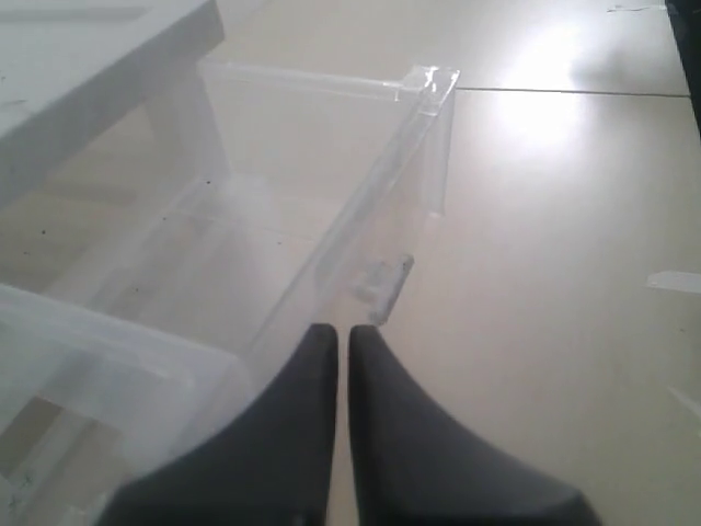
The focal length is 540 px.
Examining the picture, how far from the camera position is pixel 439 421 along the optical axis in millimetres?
74

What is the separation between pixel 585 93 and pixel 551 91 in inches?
1.35

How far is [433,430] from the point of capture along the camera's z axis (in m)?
0.07

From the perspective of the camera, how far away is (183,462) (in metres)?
0.06

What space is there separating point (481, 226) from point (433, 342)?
0.12 metres

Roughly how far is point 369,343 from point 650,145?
482 millimetres

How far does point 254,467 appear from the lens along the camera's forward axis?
64 mm

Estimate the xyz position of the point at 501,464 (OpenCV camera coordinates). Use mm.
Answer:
(17, 25, 61)

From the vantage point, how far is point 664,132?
19.81 inches

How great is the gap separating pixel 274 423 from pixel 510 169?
455 millimetres

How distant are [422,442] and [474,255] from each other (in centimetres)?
35.8

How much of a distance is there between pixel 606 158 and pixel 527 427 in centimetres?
28.5

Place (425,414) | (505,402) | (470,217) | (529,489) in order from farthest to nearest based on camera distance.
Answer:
(470,217)
(505,402)
(425,414)
(529,489)

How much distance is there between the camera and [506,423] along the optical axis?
0.31 metres

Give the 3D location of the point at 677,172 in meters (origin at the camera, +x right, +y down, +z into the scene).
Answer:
(0.275, -0.055, 0.457)

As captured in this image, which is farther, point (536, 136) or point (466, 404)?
point (536, 136)

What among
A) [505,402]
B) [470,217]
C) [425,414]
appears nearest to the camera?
[425,414]

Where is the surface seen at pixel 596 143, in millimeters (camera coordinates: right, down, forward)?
(231, -89, 507)

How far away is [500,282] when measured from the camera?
0.39 metres

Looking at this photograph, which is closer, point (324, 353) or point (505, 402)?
point (324, 353)

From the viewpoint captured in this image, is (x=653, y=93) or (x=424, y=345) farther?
(x=653, y=93)

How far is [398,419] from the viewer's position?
77 millimetres

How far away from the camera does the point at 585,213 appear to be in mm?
434
